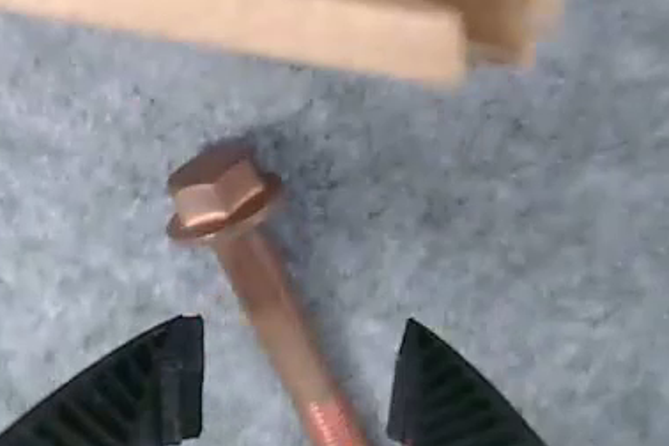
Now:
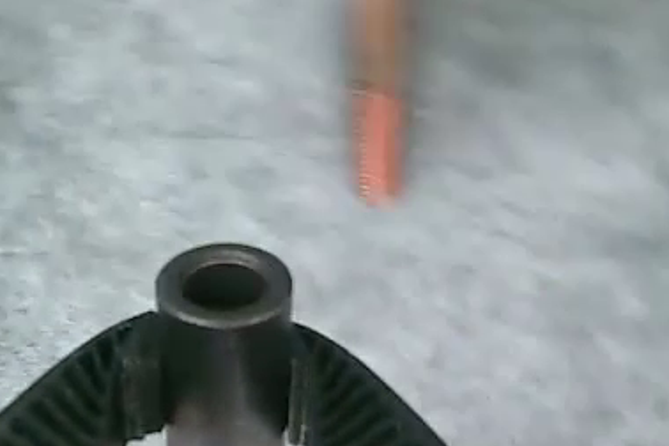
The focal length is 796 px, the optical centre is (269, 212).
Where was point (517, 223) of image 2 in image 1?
out of view
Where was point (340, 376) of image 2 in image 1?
on the gripper
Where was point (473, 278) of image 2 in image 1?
out of view
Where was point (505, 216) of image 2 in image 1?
out of view
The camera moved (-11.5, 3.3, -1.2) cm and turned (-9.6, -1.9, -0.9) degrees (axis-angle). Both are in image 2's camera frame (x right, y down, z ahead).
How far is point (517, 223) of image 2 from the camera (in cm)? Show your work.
Same point in image 1: out of view, so can't triangulate
Depth ~ 18.4 cm
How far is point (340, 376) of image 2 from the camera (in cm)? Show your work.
Same point in image 1: it moves with the camera, so can't triangulate
Depth ~ 11.8 cm
